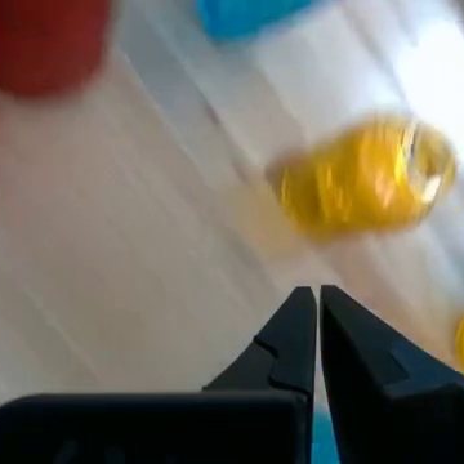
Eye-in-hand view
- Which is it in the photo: is the ribbed red vase seen at <32, 39> to the left or to the right of the yellow vase seen at <365, 186>?
= left
- Is the yellow vase seen at <365, 186> skinnier than 10 centimeters? (yes/no)
= yes
- Using the ribbed red vase seen at <32, 39> as the anchor, which vertical direction in the image is the yellow vase seen at <365, 186>? Answer up or down.
= down
- What is the depth of the ribbed red vase seen at <32, 39> relative to the yellow vase seen at <365, 186>, as seen from the camera: closer or farther?
= closer
